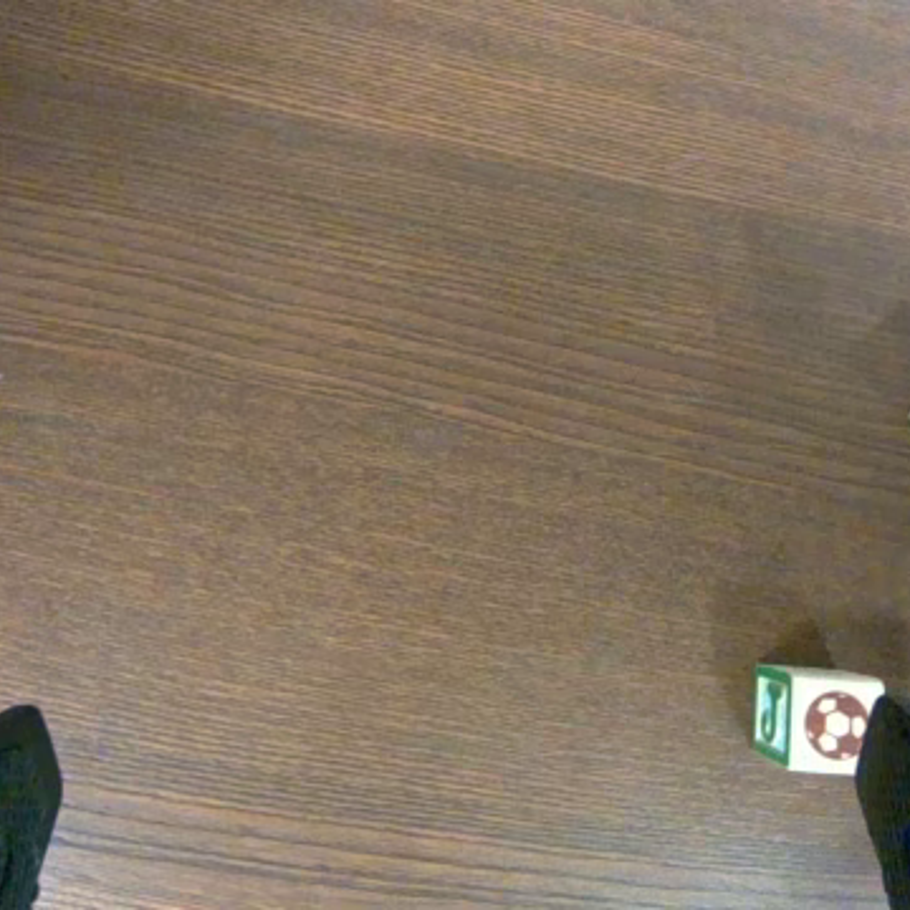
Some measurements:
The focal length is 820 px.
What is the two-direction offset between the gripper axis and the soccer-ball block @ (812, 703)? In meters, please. Right 0.111 meters; down 0.112 meters
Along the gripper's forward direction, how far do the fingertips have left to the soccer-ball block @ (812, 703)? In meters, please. Around 0.128 meters
